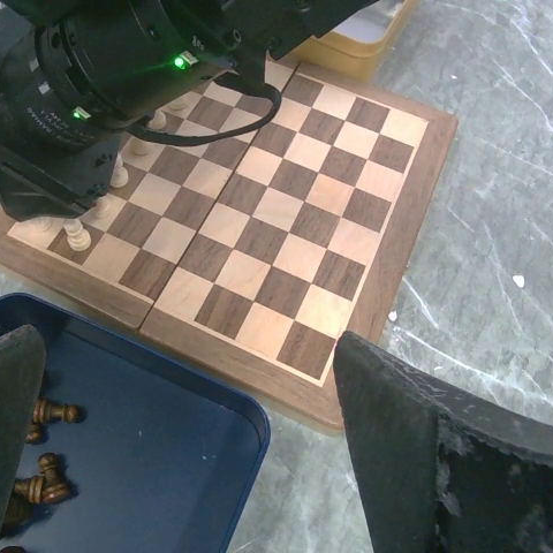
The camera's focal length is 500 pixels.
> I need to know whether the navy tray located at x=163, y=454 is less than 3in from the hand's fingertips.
no
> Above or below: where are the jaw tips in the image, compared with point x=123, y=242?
below
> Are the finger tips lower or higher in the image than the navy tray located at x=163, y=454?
higher
